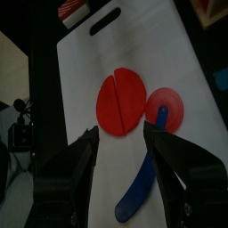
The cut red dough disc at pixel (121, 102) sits 25.8 cm from the camera.
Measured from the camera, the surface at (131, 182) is 23.0 cm away.
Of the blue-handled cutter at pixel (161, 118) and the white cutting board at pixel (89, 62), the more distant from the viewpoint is the white cutting board.
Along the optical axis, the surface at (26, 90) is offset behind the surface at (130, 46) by 111.2 cm.
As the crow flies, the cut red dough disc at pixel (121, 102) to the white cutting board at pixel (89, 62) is 11.4 cm.
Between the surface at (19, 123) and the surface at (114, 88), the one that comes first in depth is the surface at (114, 88).
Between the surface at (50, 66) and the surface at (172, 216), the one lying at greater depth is the surface at (50, 66).
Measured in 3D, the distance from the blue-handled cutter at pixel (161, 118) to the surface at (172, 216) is 13.8 cm.
